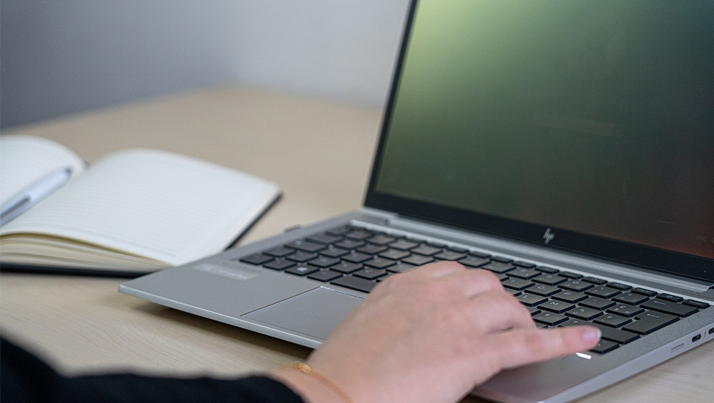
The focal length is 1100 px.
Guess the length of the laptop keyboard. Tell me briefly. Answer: My estimate is 27.6 cm.
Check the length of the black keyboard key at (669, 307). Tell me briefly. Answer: Estimated 3.1 cm.
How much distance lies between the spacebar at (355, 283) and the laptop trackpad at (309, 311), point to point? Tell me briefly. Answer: Estimated: 4.5 cm.
